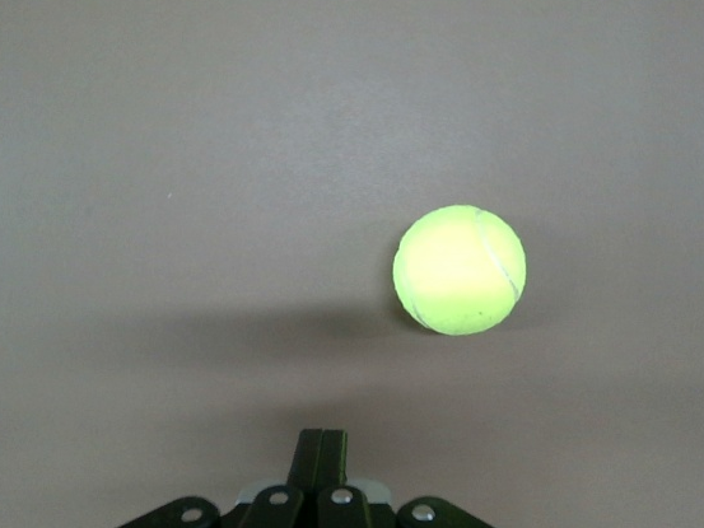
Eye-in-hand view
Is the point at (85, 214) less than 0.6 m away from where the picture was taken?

yes

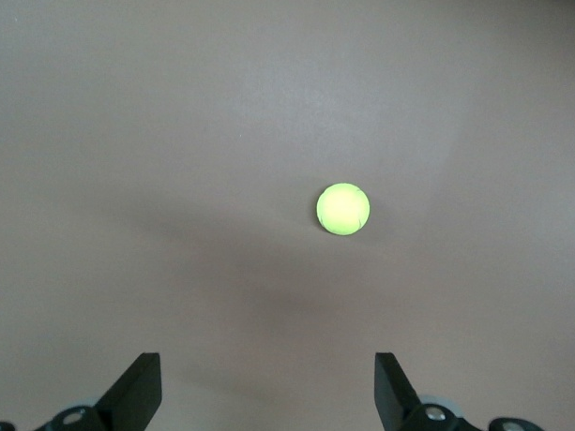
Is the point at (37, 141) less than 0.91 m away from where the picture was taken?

yes

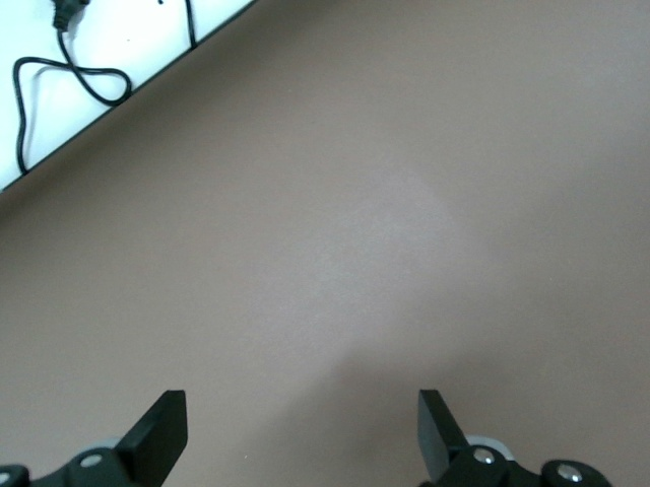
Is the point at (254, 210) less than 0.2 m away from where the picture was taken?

no

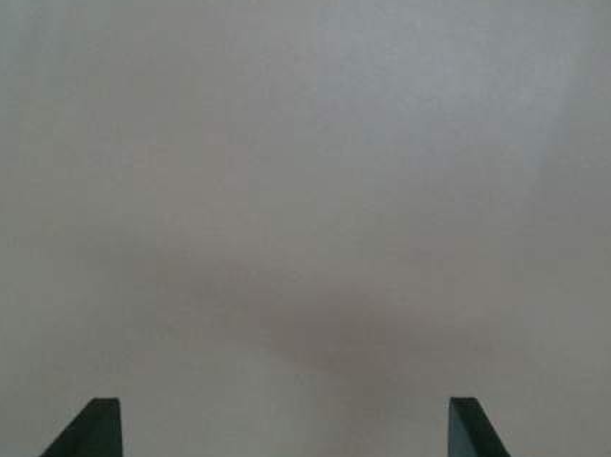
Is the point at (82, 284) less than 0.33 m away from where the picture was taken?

no

